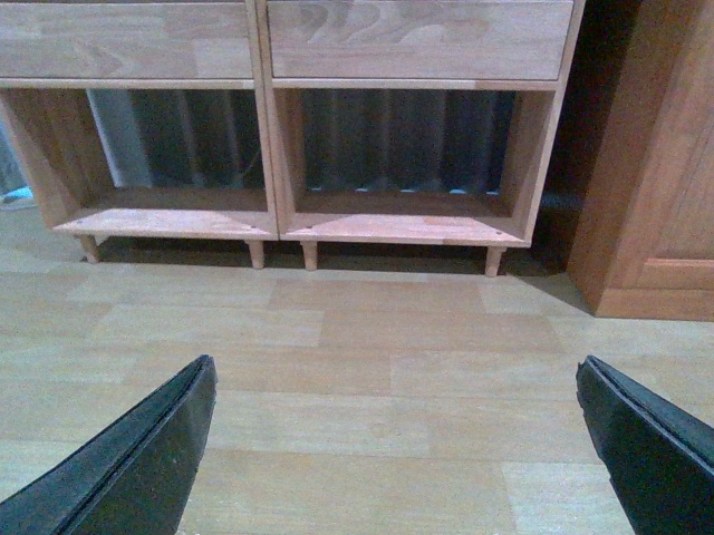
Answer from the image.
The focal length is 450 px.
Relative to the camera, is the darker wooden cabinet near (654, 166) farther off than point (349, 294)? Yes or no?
no
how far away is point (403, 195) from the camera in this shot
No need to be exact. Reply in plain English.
Its depth is about 1292 millimeters.
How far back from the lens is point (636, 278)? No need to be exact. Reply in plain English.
I'd estimate 926 millimeters.
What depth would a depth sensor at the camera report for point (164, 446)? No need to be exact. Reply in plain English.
Roughly 78 millimeters from the viewpoint.
